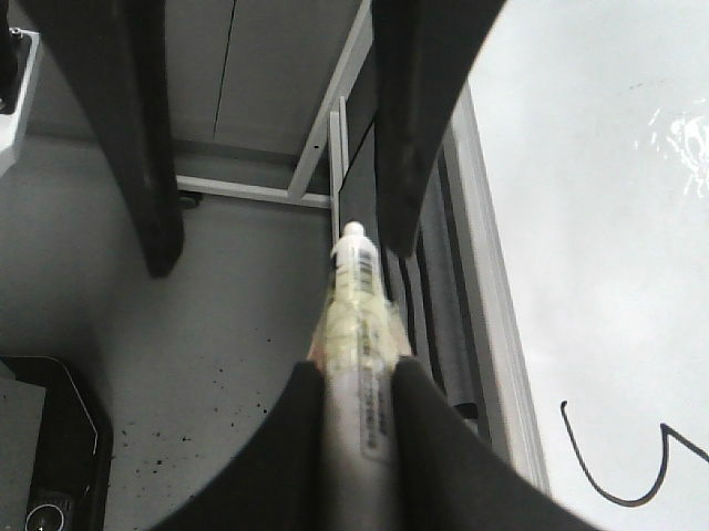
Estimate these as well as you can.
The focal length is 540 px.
<question>What's the distance to the point at 194,20 from the camera position? Use inches. Digits only.</question>
<answer>35.0</answer>
<question>Please report the distance between the lens and the point at 215,465. Use inches. Digits only.</question>
<answer>39.1</answer>
<question>Not the pixel distance, the real one: how far is the point at 32,41 from the point at 221,483? Use inches. Digits only.</question>
<answer>19.1</answer>
<question>what is distance of the point at 255,298 to the camera
Use inches. Digits only.</question>
<answer>45.8</answer>
